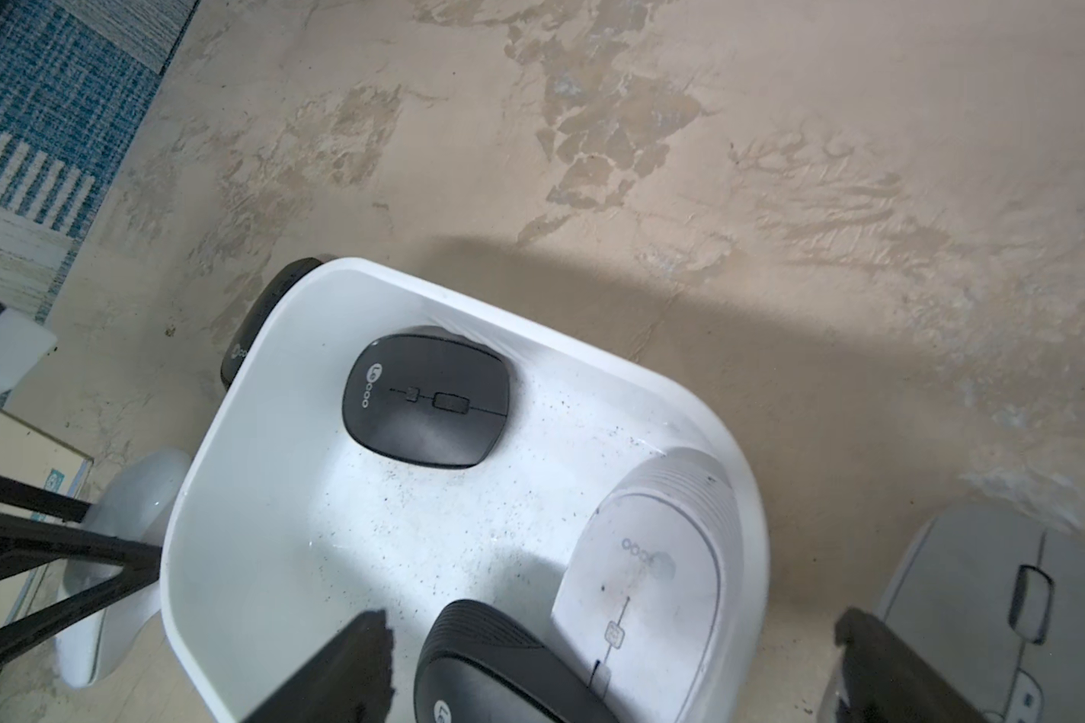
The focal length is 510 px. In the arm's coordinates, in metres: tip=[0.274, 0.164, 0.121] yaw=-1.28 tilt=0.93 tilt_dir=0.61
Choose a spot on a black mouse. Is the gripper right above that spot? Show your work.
Black mouse: pixel (517, 717)
Going straight down, the gripper lands at: (716, 624)
Gap right in the image ≈ -0.064 m
Gap up in the image ≈ -0.027 m
Image right, in the arm's axes = (cos(yaw), sin(yaw)) = (cos(-1.28), sin(-1.28)) = (0.287, -0.958)
Image up, in the arm's axes = (-sin(yaw), cos(yaw)) = (0.958, 0.287)
Move = gap right * image right + gap up * image up = -0.064 * (0.287, -0.958) + (-0.027) * (0.958, 0.287) = (-0.044, 0.054) m
Target = tip + move = (0.274, 0.164) + (-0.044, 0.054) = (0.230, 0.218) m
Length of the move = sqrt((-0.044)^2 + 0.054^2) = 0.070 m
Lined up (within 0.02 m)? 0.070 >= 0.02, so no
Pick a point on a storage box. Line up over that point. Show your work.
Storage box: pixel (271, 535)
Going straight down, the gripper lands at: (716, 624)
Gap right in the image ≈ -0.226 m
Gap up in the image ≈ 0.032 m
Image right, in the arm's axes = (cos(yaw), sin(yaw)) = (cos(-1.28), sin(-1.28)) = (0.287, -0.958)
Image up, in the arm's axes = (-sin(yaw), cos(yaw)) = (0.958, 0.287)
Move = gap right * image right + gap up * image up = -0.226 * (0.287, -0.958) + 0.032 * (0.958, 0.287) = (-0.034, 0.226) m
Target = tip + move = (0.274, 0.164) + (-0.034, 0.226) = (0.240, 0.390) m
Length of the move = sqrt((-0.034)^2 + 0.226^2) = 0.229 m
Lined up to begin with (within 0.02 m)? 0.229 >= 0.02, so no
